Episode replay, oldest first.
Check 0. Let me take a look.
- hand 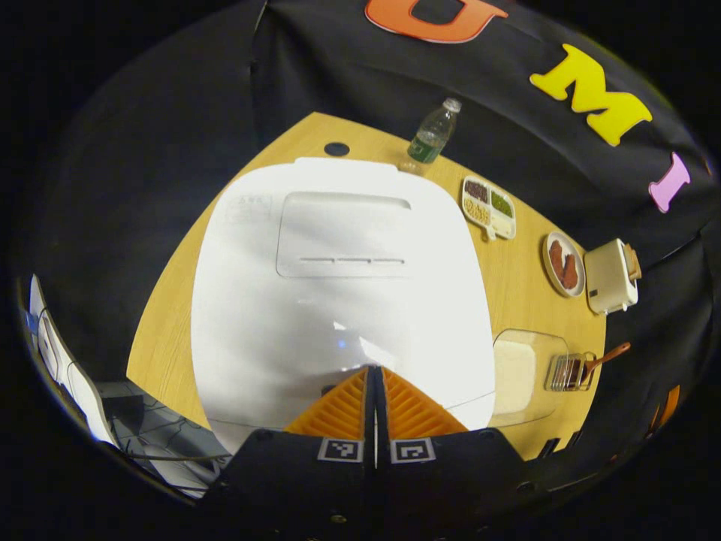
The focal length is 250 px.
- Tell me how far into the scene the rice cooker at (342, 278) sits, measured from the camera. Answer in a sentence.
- The camera is 153 millimeters from the rice cooker at (342, 278).
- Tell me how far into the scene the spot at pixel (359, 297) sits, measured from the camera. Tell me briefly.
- 150 millimeters, roughly.
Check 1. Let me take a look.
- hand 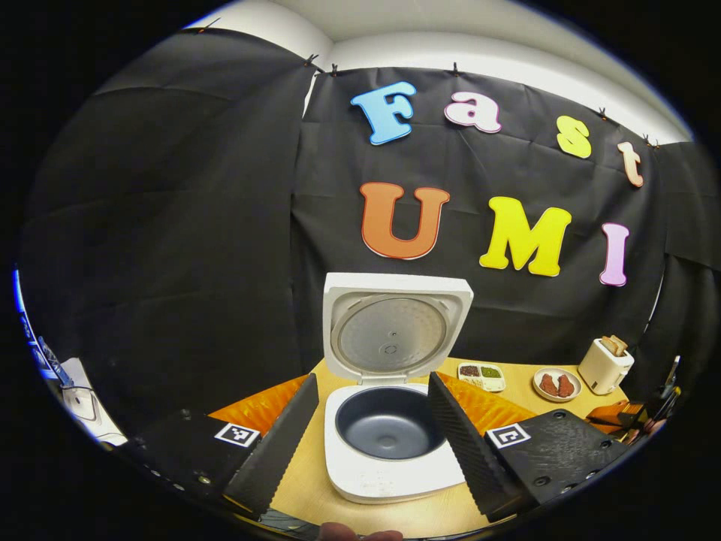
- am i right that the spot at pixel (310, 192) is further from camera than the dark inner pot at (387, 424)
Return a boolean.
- True
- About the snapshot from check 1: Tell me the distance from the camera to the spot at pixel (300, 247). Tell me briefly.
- Around 902 millimeters.
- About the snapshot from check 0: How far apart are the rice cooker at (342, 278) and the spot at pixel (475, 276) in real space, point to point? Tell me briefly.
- About 101 millimeters, straight-line.
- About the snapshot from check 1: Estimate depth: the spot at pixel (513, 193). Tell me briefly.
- About 668 millimeters from the camera.
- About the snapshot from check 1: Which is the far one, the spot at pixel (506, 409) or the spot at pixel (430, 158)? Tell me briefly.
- The spot at pixel (430, 158), I'd say.
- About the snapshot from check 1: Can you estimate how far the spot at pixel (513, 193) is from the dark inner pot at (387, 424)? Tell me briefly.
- Somewhere around 858 millimeters.
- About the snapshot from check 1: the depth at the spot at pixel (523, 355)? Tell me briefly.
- 746 millimeters or so.
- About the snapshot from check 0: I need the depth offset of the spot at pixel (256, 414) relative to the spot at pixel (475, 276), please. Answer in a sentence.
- Depth difference is -65 millimeters.
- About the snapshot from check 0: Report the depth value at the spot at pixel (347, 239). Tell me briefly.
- Close to 165 millimeters.
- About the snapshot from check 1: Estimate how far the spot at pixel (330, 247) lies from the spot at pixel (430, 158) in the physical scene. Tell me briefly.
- Roughly 523 millimeters in a straight line.
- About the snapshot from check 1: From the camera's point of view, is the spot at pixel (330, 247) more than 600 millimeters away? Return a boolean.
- True
